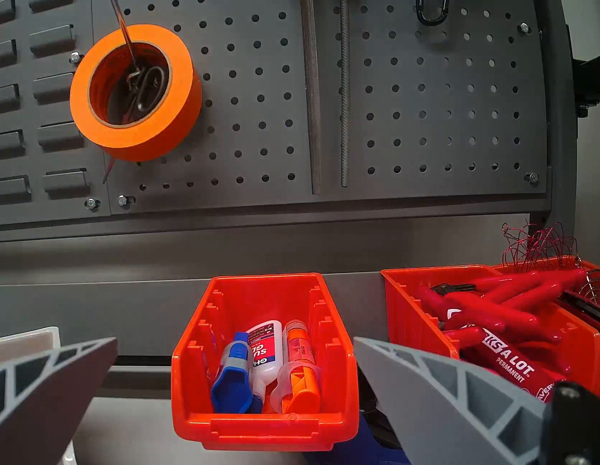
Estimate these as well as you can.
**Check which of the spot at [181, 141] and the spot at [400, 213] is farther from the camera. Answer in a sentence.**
Of the spot at [181, 141] and the spot at [400, 213], the more remote from the camera is the spot at [400, 213].

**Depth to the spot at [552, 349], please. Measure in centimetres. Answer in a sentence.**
The camera sees the spot at [552, 349] at a depth of 21.9 centimetres.

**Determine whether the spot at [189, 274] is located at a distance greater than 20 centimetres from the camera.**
Yes.

